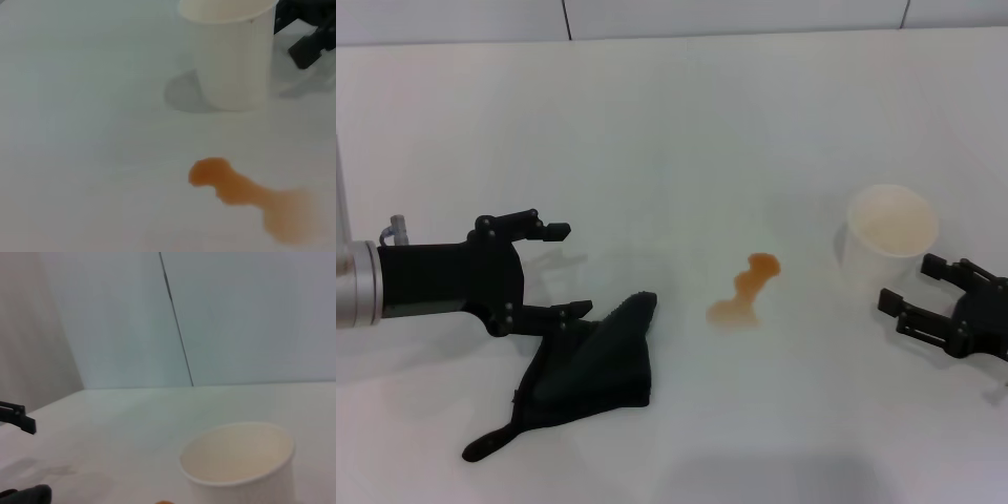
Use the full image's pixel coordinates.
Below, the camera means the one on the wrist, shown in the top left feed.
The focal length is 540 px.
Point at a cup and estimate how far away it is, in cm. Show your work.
Pixel: (231, 43)
Edges: (191, 46), (272, 46)
Size in the image = 272 − 191 = 81 px
True size ≈ 5.7 cm
Depth = focal length × true size / size in the image = 540 × 5.7 / 81 = 38.0 cm
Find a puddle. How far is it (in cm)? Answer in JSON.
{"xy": [256, 196], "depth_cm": 33.1}
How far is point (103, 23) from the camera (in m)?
0.60
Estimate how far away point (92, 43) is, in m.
0.56
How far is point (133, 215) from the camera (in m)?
0.34
